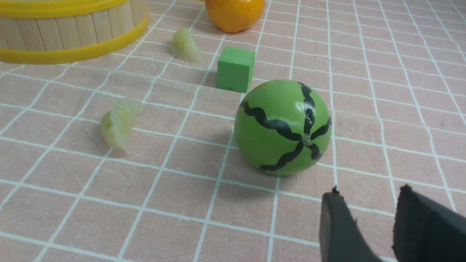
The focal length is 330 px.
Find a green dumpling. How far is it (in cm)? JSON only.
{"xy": [118, 123], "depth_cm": 27.8}
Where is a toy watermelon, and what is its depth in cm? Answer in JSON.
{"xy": [282, 127], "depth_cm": 22.9}
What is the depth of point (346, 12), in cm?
55.1
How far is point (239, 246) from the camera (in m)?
0.229
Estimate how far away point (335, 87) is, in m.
0.387
